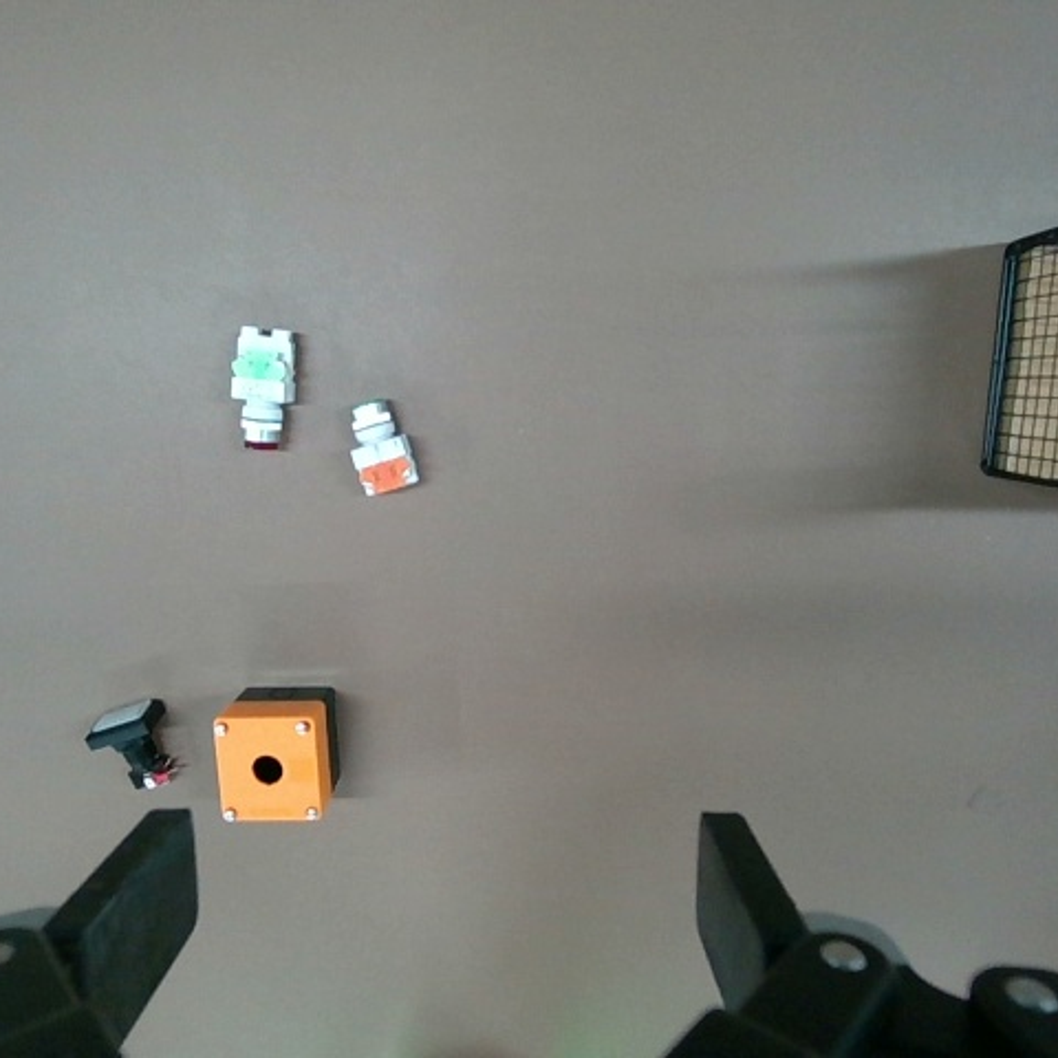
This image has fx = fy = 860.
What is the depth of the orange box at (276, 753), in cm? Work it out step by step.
Physical span ≈ 9.3 cm
Endpoints: (276, 688), (276, 818)
Span in the image = 818 − 688 = 130 px
Depth = focal length × physical span ÷ span in the image = 860 × 9.3 ÷ 130 = 61.5 cm
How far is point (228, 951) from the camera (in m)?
0.692
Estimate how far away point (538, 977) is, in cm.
68.5
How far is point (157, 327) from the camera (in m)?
0.605
